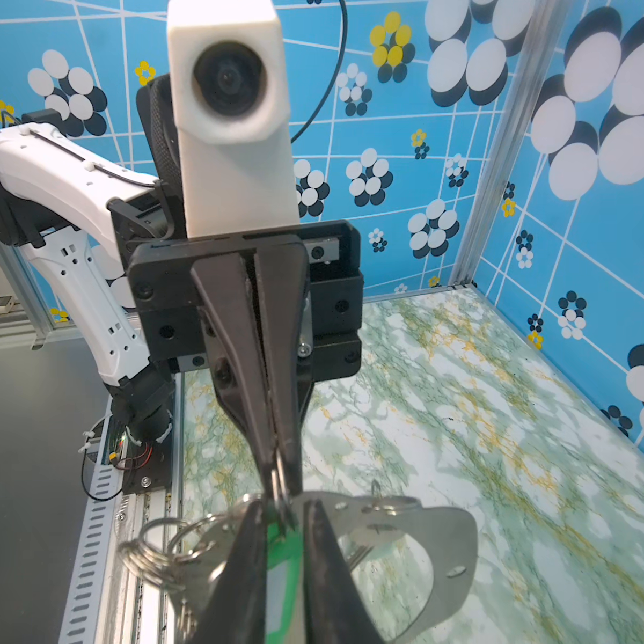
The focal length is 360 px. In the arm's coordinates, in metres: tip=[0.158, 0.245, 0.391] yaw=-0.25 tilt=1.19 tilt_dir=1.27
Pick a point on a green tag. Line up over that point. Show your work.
Green tag: pixel (278, 615)
Spot straight below the gripper: (280, 517)
Error right in the image: about -0.003 m
Error up in the image: about -0.019 m
Image right, in the arm's axes = (cos(yaw), sin(yaw)) = (cos(-0.25), sin(-0.25)) = (0.969, -0.247)
Image up, in the arm's axes = (-sin(yaw), cos(yaw)) = (0.247, 0.969)
Move = error right * image right + error up * image up = -0.003 * (0.969, -0.247) + (-0.019) * (0.247, 0.969) = (-0.008, -0.018) m
Target = tip + move = (0.158, 0.245) + (-0.008, -0.018) = (0.150, 0.227) m
Distance to move = sqrt((-0.008)^2 + (-0.018)^2) = 0.01970 m
Lined up already (within 0.02 m)? 0.01970 < 0.02, so yes
